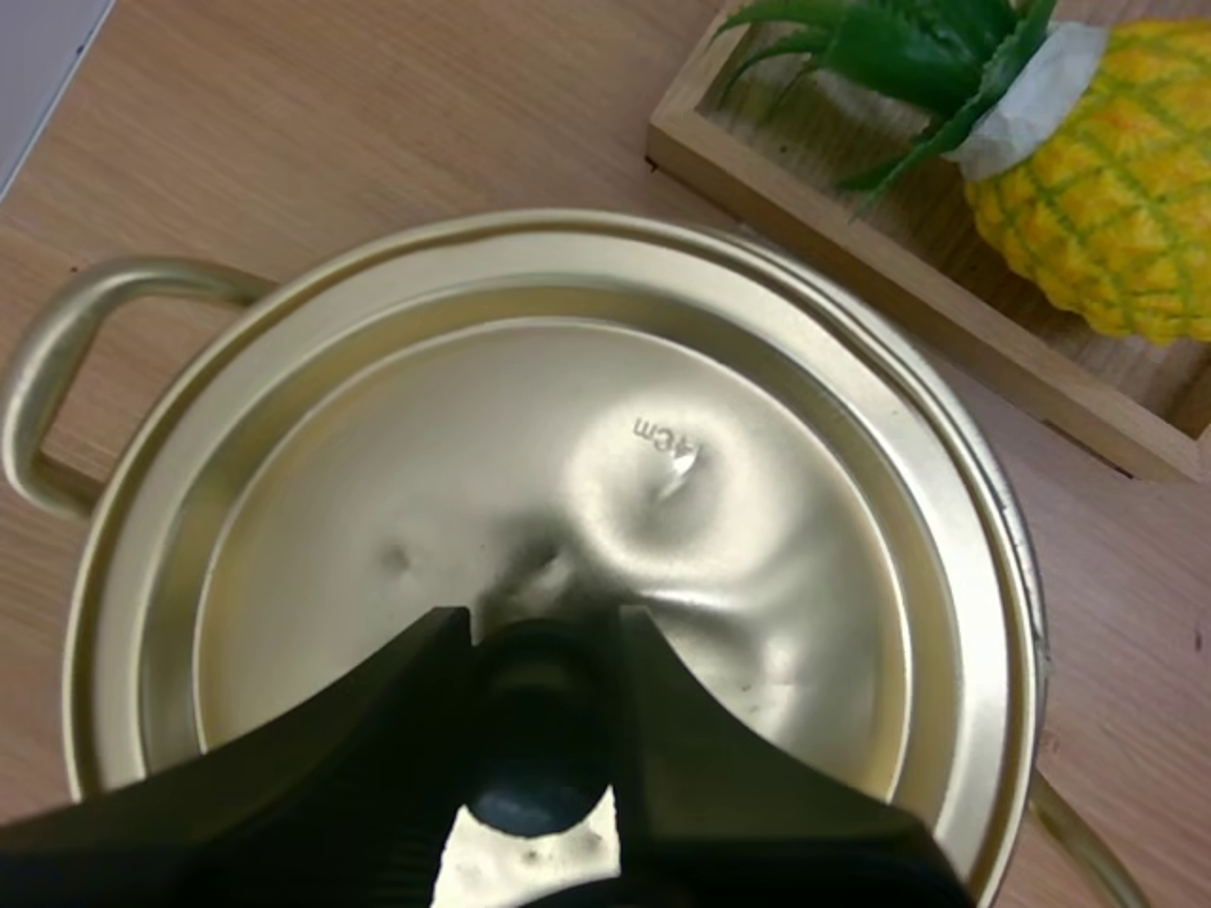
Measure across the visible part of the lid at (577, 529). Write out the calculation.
Real size ≈ 16.2 cm
Edges: (116, 477), (1033, 582)
Size in pixels = sqrt((1033 - 116)^2 + (582 - 477)^2) = 923 px
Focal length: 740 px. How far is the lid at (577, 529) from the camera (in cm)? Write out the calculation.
Distance = focal length * real size / size in pixels = 740 * 16.2 / 923 = 13.0 cm
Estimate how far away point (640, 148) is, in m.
0.198
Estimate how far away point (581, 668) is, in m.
0.119
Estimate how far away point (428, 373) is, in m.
0.133
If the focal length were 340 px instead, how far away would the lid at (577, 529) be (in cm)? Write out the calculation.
Distance = focal length * real size / size in pixels = 340 * 16.2 / 923 = 6.0 cm
